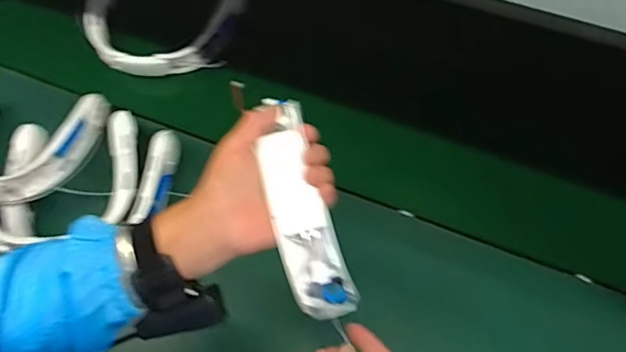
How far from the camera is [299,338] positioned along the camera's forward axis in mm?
651

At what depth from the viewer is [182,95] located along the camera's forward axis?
2.973 ft

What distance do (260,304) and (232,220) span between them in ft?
1.03

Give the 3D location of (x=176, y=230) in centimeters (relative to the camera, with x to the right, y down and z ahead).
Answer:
(-10.4, 4.2, 40.4)

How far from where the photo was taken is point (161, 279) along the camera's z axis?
1.325 feet

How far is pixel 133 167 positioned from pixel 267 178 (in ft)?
1.20

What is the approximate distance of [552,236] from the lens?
2.373 ft

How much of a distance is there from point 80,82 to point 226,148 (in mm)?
592

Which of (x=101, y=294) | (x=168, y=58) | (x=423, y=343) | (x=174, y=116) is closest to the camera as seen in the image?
(x=101, y=294)

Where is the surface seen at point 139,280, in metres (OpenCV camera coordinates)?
(-0.131, 0.079, 0.397)

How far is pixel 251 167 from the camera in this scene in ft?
1.37

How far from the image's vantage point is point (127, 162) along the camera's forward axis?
2.376 feet

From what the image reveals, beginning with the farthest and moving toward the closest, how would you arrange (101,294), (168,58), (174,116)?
(174,116)
(168,58)
(101,294)

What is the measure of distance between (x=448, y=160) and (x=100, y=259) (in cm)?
52.7

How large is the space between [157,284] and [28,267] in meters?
0.09

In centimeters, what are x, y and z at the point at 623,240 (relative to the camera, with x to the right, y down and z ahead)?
(40.3, 8.4, 68.5)

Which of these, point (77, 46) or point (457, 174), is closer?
point (457, 174)

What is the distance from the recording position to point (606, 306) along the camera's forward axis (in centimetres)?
66.1

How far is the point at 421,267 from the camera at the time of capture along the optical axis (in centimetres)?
68.2

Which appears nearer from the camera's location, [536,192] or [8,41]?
[536,192]

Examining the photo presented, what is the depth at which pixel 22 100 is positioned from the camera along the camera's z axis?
84.7cm

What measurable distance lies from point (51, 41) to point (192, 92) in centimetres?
26.6

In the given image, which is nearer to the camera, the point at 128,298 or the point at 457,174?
the point at 128,298
